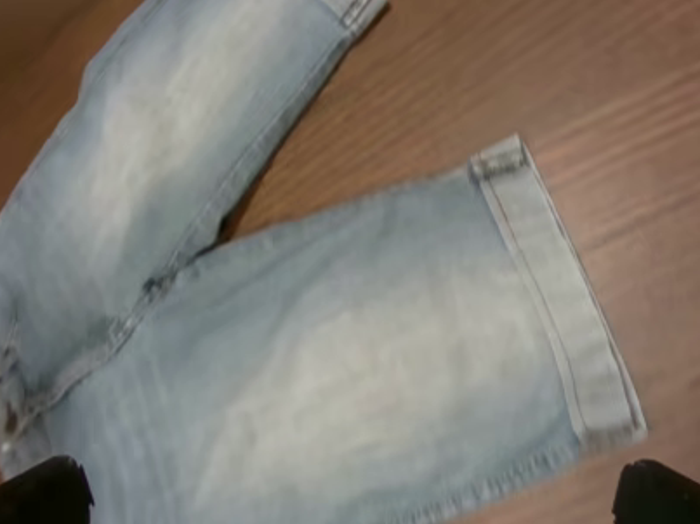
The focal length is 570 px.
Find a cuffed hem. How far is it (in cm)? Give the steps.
Position in the image: (605, 408)
Edges: (498, 144), (618, 445)
Span in the image = sqrt((618 - 498)**2 + (445 - 144)**2) = 324 px
Real span ~ 20.0 cm
Distance from the camera = focal length * real span / span in the image = 570 * 20.0 / 324 = 35.2 cm
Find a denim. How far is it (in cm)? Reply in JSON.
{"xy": [308, 386], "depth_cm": 41.1}
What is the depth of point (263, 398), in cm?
42.6
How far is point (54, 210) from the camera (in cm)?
55.4
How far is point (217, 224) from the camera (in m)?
0.464
